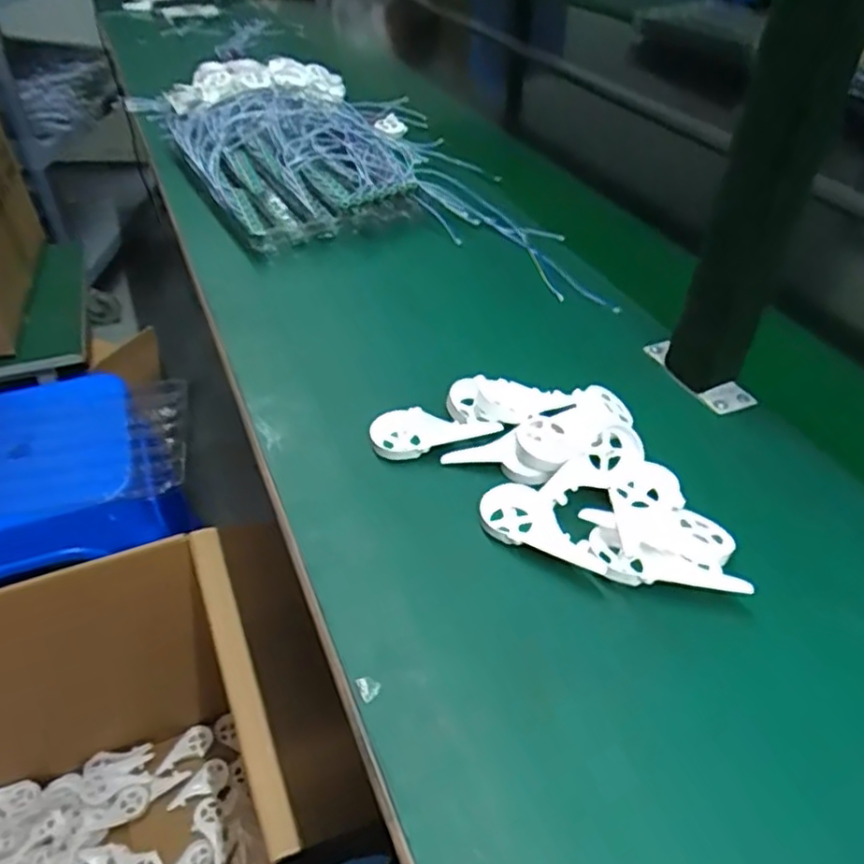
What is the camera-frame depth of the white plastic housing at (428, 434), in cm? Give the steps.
Edge pixels: (371, 446), (503, 426)
Physical size across the line of sight ≈ 10.2 cm
Size in the image = √((503 − 371)² + (446 − 426)²) = 134 px
Focal length ≈ 690 px
Depth = focal length × physical size ÷ size in the image = 690 × 10.2 ÷ 134 = 52.5 cm
